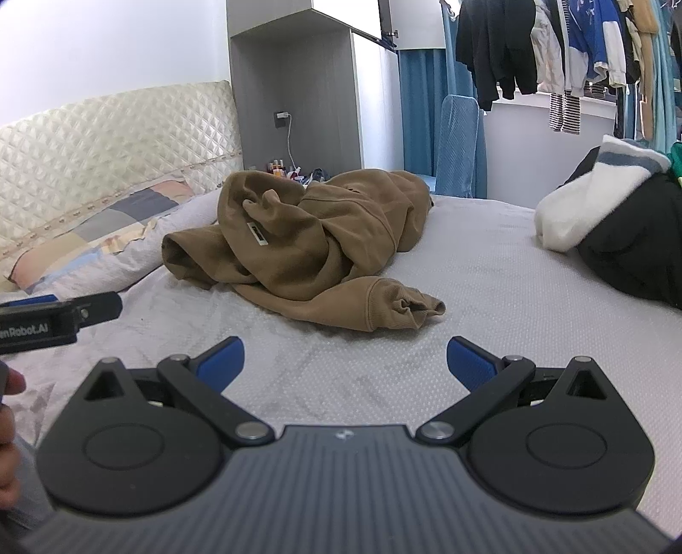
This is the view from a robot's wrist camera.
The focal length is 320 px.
1. In this image, which is closer: the bed sheet at [490, 272] or the spot at pixel [492, 197]?
The bed sheet at [490, 272]
2. what is distance of the spot at pixel [88, 153] to the camera
Answer in millimetres.
~733 mm
3. How far from the camera would you say the crumpled brown hoodie at [307, 246] is, in millimetres?
~498 mm
4. Which of the spot at pixel [91, 199] and the spot at pixel [302, 196] is at the greater distance from the camera?
The spot at pixel [91, 199]
5. How far back from the lens is the spot at pixel [589, 276], in millimetres?
~443 mm
6. I want to know how far the spot at pixel [180, 153] is from the camera. Answer in millimetres.
~1066 mm
